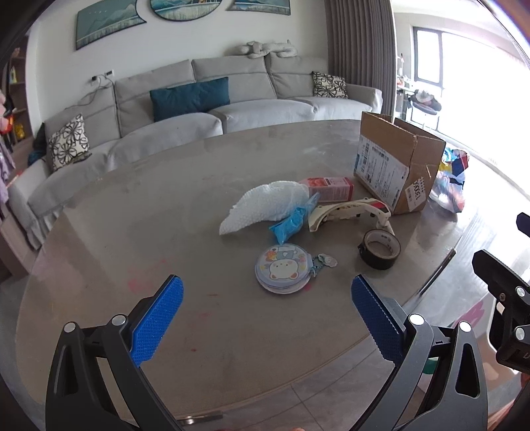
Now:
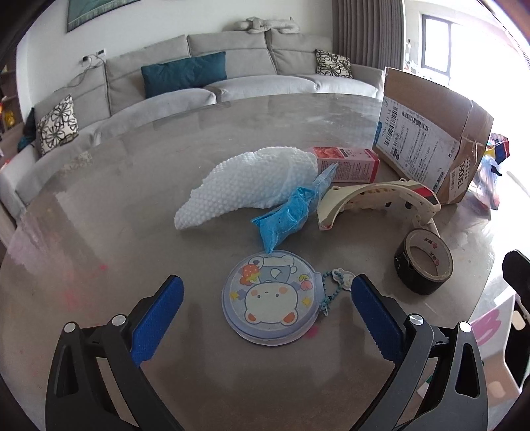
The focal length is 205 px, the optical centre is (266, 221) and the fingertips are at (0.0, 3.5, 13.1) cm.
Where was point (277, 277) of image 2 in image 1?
[286, 256]
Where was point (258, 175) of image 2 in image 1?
[273, 200]
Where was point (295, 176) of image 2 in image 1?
[295, 200]
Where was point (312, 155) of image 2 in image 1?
[305, 186]
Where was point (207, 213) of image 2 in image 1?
[242, 223]
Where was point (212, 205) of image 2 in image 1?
[245, 218]
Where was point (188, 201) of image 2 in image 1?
[228, 216]
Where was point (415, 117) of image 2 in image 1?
[380, 151]
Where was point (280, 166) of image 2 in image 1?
[285, 194]
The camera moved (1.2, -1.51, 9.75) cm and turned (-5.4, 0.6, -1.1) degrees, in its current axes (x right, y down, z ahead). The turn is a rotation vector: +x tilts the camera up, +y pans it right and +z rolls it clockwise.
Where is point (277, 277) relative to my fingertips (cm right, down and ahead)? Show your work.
In image 1: (286, 256)
Lens distortion: small
Without the rotation = (286, 256) rotated by (5.4, -0.6, 1.1) degrees = (283, 237)
Disparity in y = 237 - 277 = -40 px
Pixels from centre = 237 - 221 = 16 px
Depth = (focal length × move down - pixels from centre × move ahead) / disparity = (205 × (-1.51) - 16 × 9.75) / (-40) = (-309.55 - 156) / (-40) = -465.55 / (-40) = 11.6 cm
Right of the camera = (x - centre x) × depth / focal length = (277 - 266) × 11.6 / 205 = 0.6 cm
Down from the camera = (y - centre y) × depth / focal length = (277 - 221) × 11.6 / 205 = 3.2 cm
Offset = (right, down, depth) - fingertips = (0.6, 3.2, 11.6) - (0.0, 3.5, 13.1) = (0.6, -0.3, -1.5) cm
Between the fingers? yes
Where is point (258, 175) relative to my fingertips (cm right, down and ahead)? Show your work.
In image 1: (273, 200)
Lens distortion: too large to triangulate
Depth by eye ≈ 14.7 cm
Right of the camera = (x - centre x) × depth / focal length = (258 - 266) × 14.7 / 205 = -0.6 cm
Down from the camera = (y - centre y) × depth / focal length = (175 - 221) × 14.7 / 205 = -3.3 cm
Offset = (right, down, depth) - fingertips = (-0.6, -3.3, 14.7) - (0.0, 3.5, 13.1) = (-0.6, -6.8, 1.6) cm
Between the fingers? no
